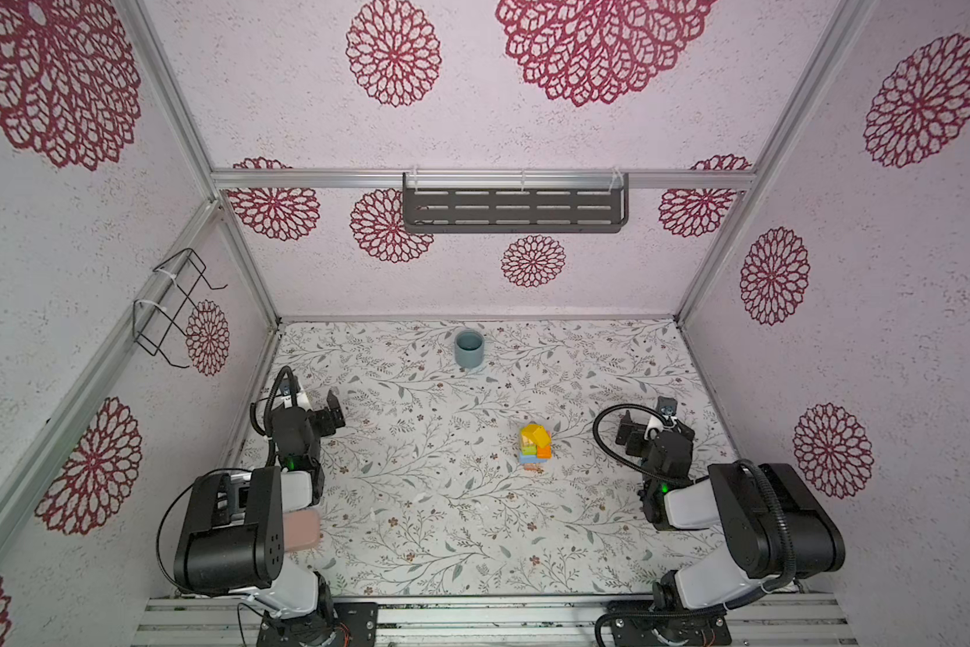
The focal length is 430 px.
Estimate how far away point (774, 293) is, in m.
0.94
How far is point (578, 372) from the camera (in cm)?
112.3
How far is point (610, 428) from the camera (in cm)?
100.3
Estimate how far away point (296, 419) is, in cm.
72.9
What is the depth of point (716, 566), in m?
0.57
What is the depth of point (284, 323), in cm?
126.2
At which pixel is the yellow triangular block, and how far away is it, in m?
(536, 435), 0.883 m
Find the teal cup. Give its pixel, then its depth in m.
(469, 346), 1.116 m
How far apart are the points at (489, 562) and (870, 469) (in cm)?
67.0
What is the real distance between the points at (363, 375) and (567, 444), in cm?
53.1
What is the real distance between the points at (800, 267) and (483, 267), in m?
0.69
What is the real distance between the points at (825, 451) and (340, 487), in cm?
95.2
